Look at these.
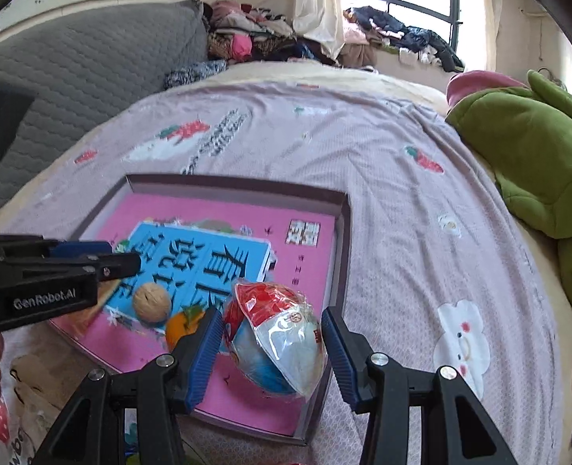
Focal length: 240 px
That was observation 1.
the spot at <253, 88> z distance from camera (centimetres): 62
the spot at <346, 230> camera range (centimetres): 21
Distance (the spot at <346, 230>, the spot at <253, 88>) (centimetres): 60
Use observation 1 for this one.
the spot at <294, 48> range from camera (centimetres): 137
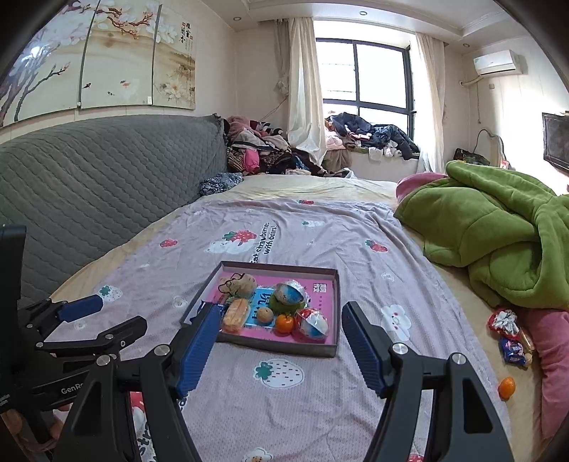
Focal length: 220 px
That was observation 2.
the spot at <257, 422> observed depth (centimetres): 23
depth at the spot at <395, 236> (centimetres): 66
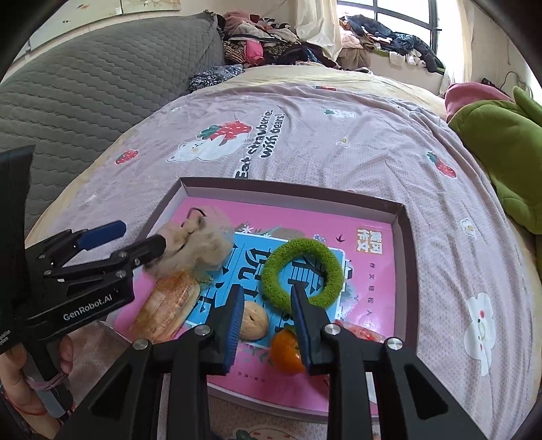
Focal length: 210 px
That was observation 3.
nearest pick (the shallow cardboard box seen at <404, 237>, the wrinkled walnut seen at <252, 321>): wrinkled walnut
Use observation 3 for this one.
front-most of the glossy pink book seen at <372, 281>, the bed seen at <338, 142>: glossy pink book
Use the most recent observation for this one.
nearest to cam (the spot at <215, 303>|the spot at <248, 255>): spot at <215, 303>
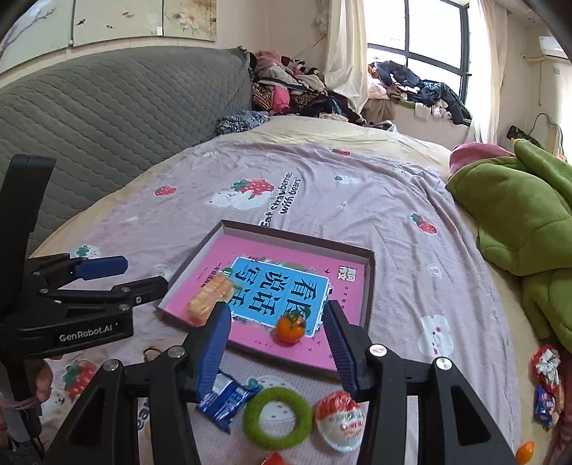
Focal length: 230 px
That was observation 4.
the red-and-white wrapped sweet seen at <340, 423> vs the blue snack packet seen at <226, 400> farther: blue snack packet
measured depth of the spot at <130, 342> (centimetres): 26
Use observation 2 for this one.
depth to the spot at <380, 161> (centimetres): 251
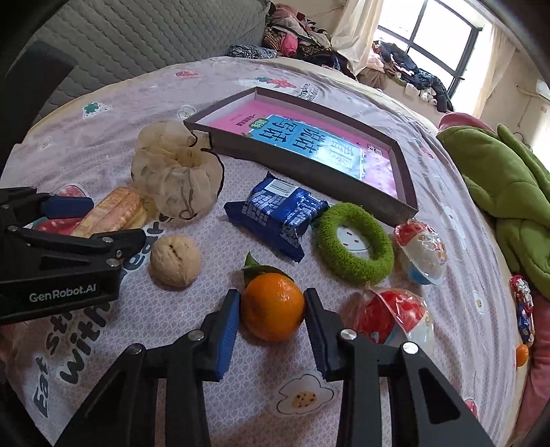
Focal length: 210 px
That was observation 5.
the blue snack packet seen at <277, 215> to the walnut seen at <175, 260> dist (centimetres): 7
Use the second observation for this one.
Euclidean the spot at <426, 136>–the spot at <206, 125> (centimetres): 269
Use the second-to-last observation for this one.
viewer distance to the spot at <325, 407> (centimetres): 19
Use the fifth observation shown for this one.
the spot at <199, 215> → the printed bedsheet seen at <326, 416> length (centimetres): 17
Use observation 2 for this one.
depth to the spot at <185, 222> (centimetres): 86
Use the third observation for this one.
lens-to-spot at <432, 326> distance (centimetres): 15
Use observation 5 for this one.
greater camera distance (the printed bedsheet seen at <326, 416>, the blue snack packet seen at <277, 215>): blue snack packet
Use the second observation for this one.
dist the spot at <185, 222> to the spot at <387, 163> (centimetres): 264
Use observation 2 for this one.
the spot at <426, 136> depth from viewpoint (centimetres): 218
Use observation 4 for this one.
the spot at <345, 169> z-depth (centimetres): 71
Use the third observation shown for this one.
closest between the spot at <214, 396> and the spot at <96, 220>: spot at <214, 396>
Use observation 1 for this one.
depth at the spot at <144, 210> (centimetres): 27
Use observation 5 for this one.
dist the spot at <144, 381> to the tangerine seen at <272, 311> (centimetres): 7
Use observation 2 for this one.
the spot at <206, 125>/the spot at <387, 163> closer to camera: spot at <206, 125>
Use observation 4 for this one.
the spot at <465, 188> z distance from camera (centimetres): 54
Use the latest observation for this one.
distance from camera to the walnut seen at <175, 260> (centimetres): 11
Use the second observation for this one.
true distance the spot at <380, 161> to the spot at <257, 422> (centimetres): 299
